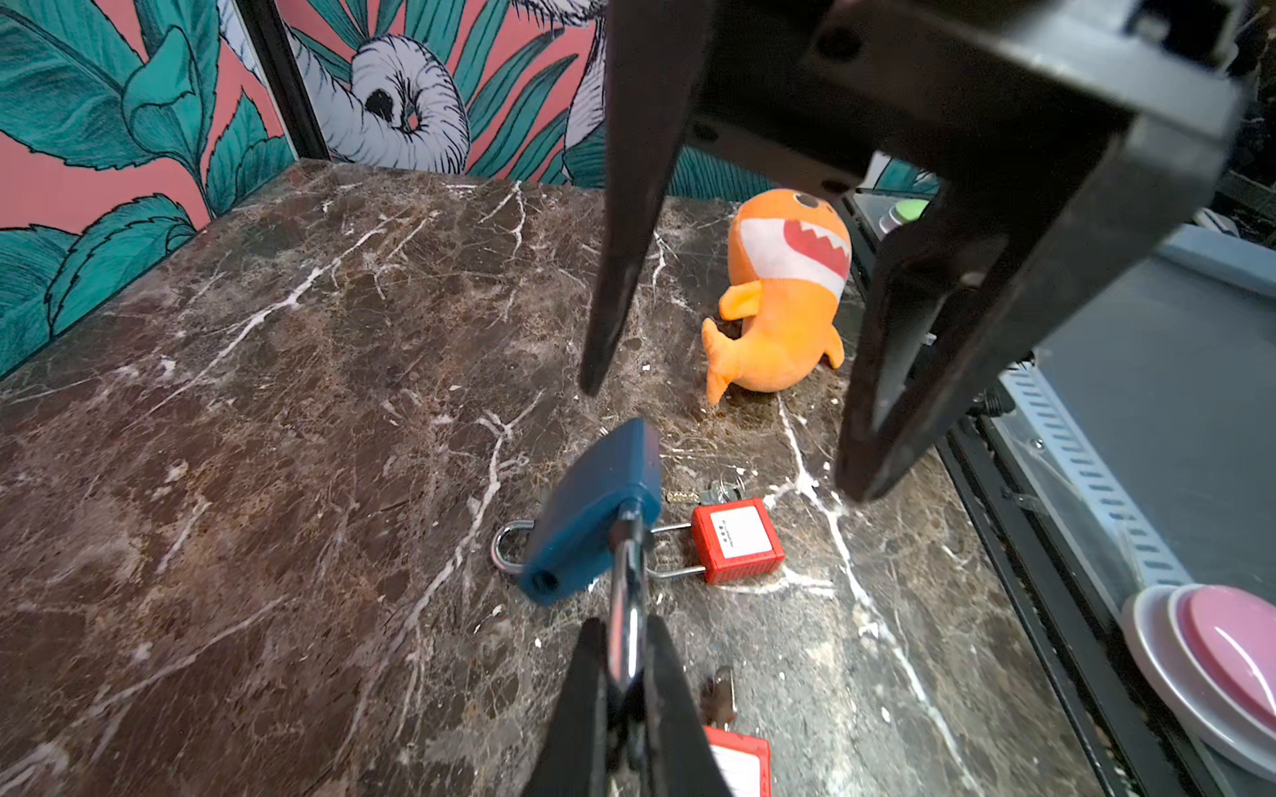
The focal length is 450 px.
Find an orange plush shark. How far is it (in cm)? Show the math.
Location: (779, 289)
Endpoints: (722, 295), (838, 302)
Apparent span = sqrt((838 - 722)**2 + (302 - 295)**2) = 116 px
Real span ~ 9.5 cm
Depth = focal length * real span / apparent span = 450 * 9.5 / 116 = 36.9 cm
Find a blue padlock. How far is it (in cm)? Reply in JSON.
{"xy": [586, 515], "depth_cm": 10.8}
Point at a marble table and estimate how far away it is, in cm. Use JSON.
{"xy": [276, 413], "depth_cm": 32.8}
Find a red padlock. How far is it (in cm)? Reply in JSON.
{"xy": [738, 542], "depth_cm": 26.7}
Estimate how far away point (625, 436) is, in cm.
13.0
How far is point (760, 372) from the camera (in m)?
0.344
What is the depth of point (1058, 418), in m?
0.376
